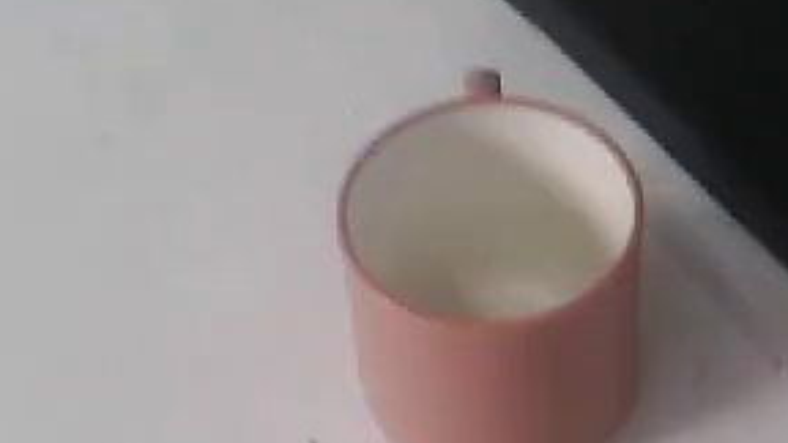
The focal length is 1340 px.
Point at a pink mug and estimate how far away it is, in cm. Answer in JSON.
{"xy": [491, 220], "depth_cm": 41.0}
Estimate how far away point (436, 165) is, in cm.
38.9
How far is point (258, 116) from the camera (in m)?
0.497
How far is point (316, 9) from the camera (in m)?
0.534
